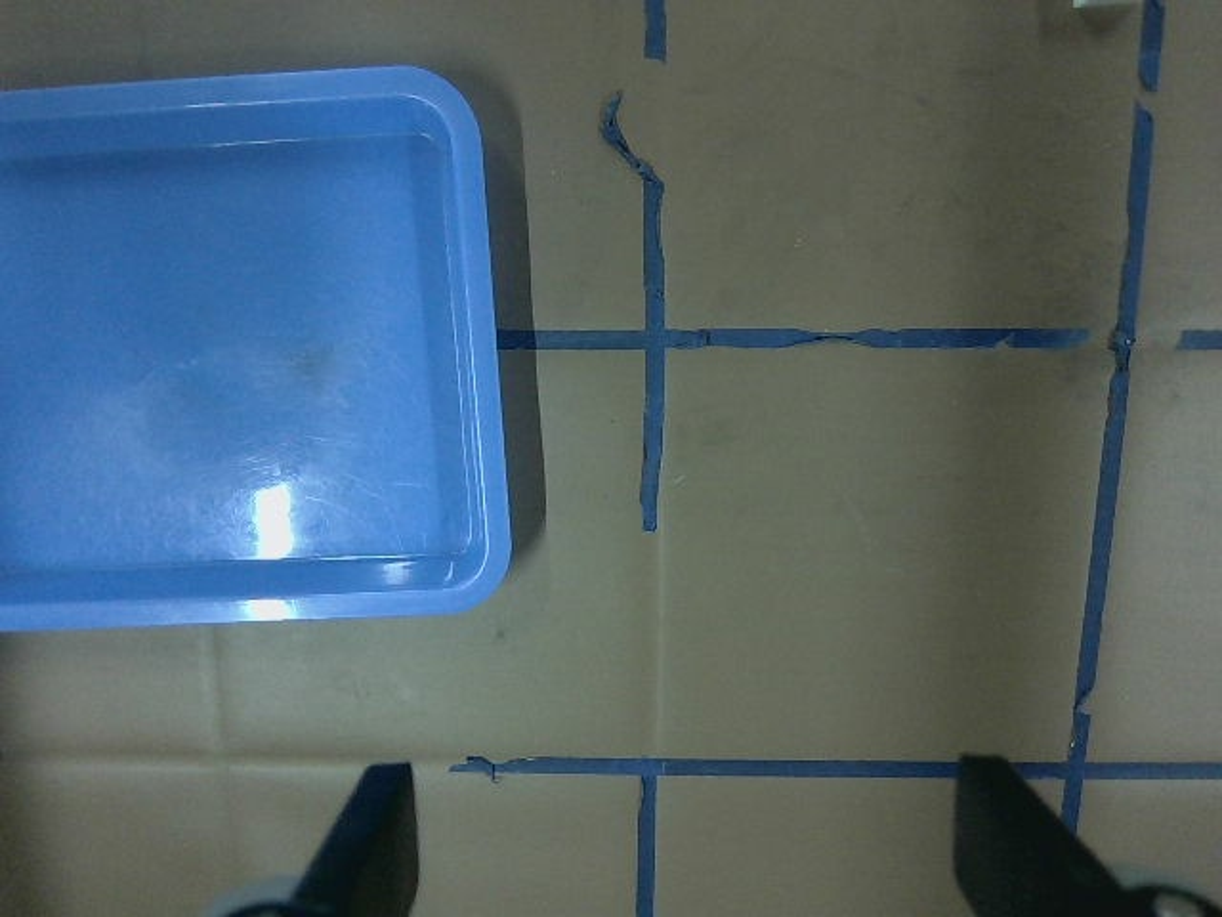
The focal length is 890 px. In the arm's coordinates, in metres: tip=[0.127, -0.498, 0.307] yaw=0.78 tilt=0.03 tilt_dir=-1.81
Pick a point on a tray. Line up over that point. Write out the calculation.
Tray: pixel (252, 400)
Where the gripper would land: (653, 492)
Offset right in the picture: about -0.210 m
Offset up in the picture: about 0.055 m
Picture right, in the arm's axes = (cos(yaw), sin(yaw)) = (cos(0.78), sin(0.78)) = (0.711, 0.703)
Picture up, in the arm's axes = (-sin(yaw), cos(yaw)) = (-0.703, 0.711)
Move = offset right * picture right + offset up * picture up = -0.210 * (0.711, 0.703) + 0.055 * (-0.703, 0.711) = (-0.188, -0.109) m
New position = tip + move = (0.127, -0.498) + (-0.188, -0.109) = (-0.061, -0.607) m
Length of the move = sqrt((-0.188)^2 + (-0.109)^2) = 0.217 m
Lined up before the move (within 0.02 m)? 0.217 >= 0.02, so no
